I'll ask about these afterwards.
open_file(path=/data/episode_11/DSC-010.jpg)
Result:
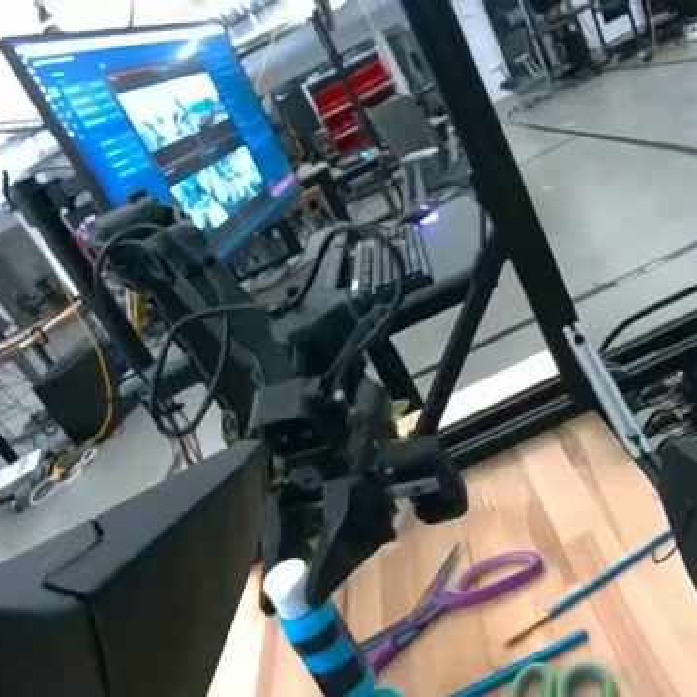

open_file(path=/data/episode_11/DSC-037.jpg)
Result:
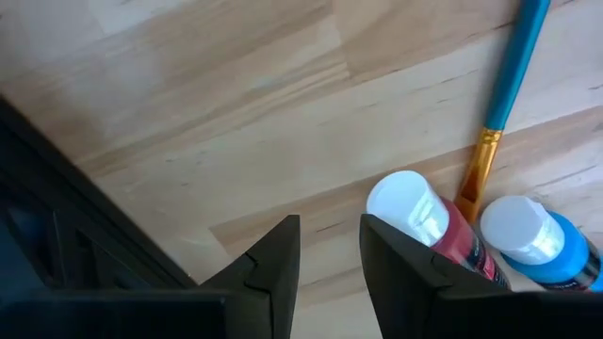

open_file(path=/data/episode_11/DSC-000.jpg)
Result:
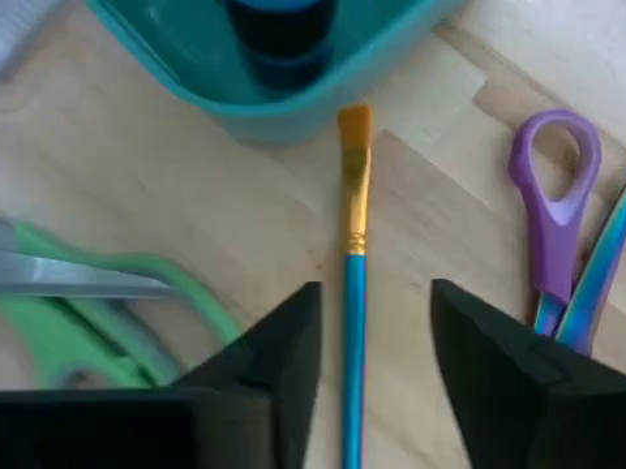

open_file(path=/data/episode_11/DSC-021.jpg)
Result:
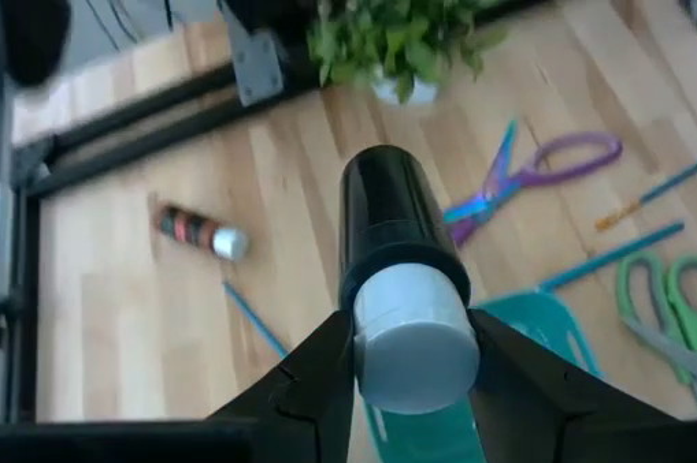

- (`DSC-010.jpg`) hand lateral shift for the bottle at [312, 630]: left 6.9 centimetres
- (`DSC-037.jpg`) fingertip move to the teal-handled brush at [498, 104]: right 6.3 centimetres, up 4.1 centimetres and forward 1.9 centimetres
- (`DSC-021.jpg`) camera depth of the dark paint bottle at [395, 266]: 10.4 centimetres
